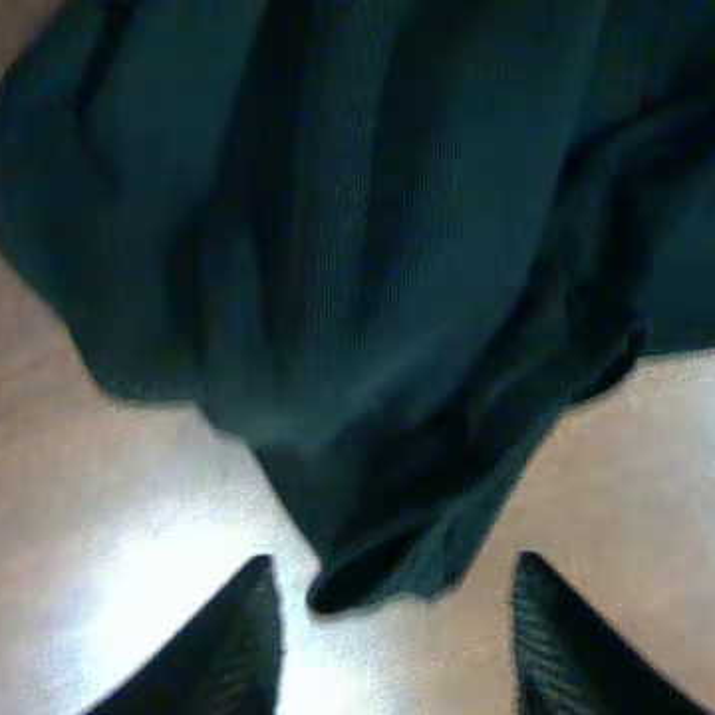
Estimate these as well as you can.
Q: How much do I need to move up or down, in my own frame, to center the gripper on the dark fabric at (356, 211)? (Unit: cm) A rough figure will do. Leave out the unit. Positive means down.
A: -3
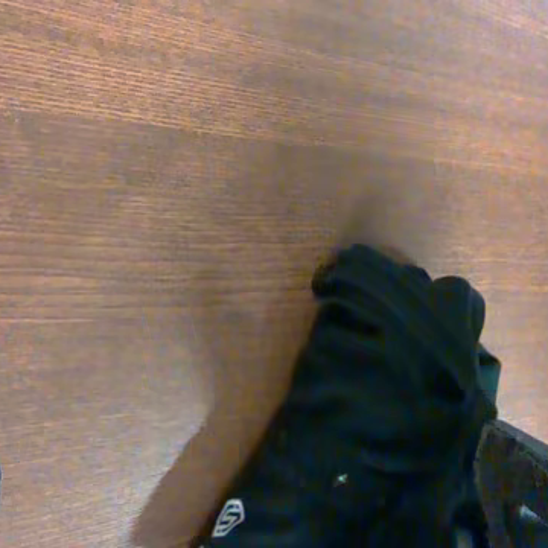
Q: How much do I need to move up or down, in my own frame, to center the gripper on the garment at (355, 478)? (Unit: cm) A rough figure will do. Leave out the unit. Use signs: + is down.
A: +17
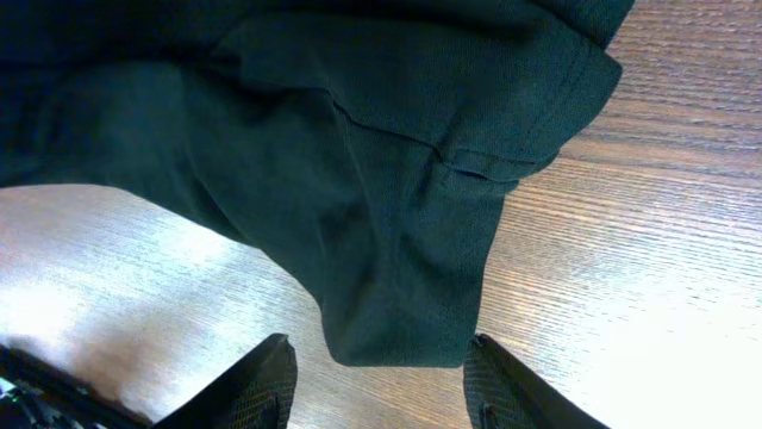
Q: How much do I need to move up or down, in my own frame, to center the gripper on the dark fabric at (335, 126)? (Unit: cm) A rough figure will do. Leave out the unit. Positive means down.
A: -3
